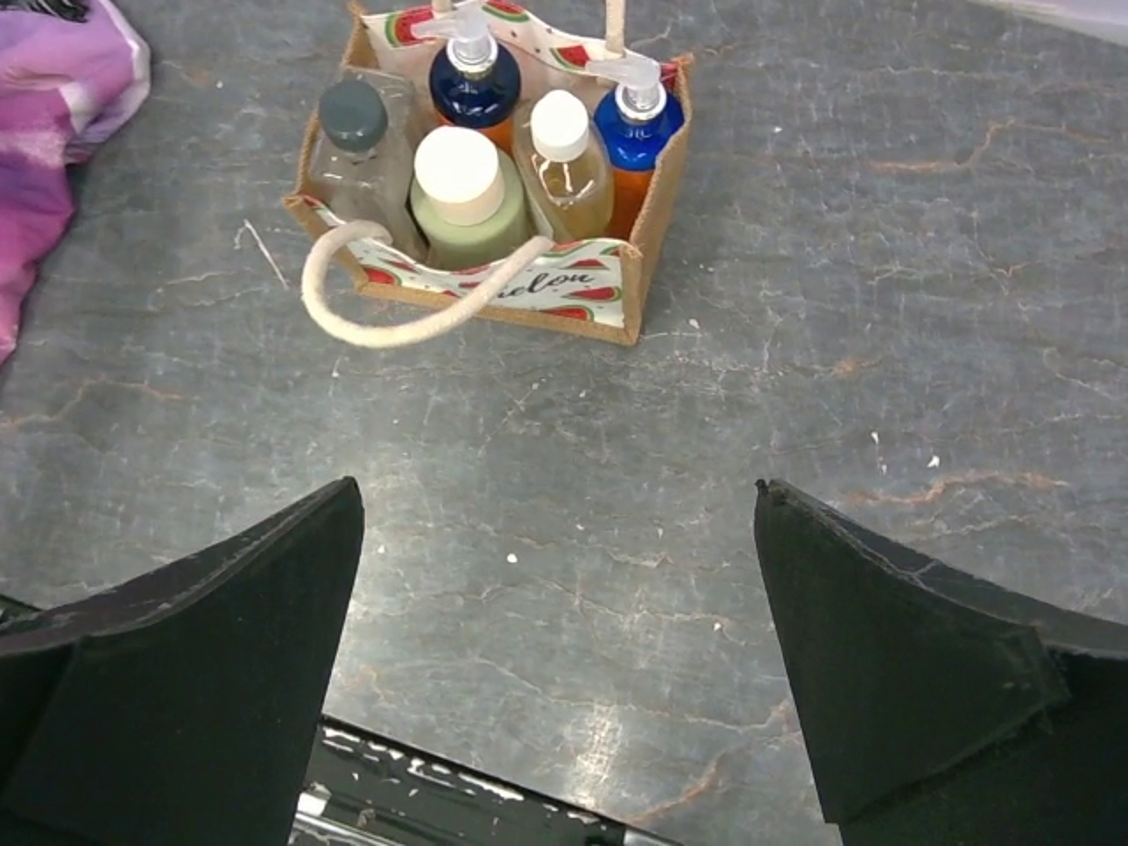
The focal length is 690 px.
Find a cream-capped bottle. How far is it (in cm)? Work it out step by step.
Location: (467, 194)
Edge pixels: (412, 210), (519, 178)
Size in the image = √((519 - 412)² + (210 - 178)²) = 112 px
Physical size ≈ 6.7 cm
Distance = focal length · physical size / size in the image = 690 · 6.7 / 112 = 41.3 cm
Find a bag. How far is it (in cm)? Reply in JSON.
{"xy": [586, 286], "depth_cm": 46.3}
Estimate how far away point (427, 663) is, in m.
0.501
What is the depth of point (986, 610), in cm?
8.0
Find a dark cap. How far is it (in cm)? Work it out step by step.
Location: (349, 110)
Edge pixels: (341, 81), (364, 150)
Size in the image = √((364 - 341)² + (150 - 81)²) = 73 px
Physical size ≈ 3.9 cm
Distance = focal length · physical size / size in the image = 690 · 3.9 / 73 = 36.9 cm
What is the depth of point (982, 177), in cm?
54.5
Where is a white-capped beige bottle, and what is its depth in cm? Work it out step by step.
Location: (557, 148)
Edge pixels: (542, 100), (588, 237)
Size in the image = √((588 - 542)² + (237 - 100)²) = 145 px
Physical size ≈ 8.0 cm
Distance = focal length · physical size / size in the image = 690 · 8.0 / 145 = 38.1 cm
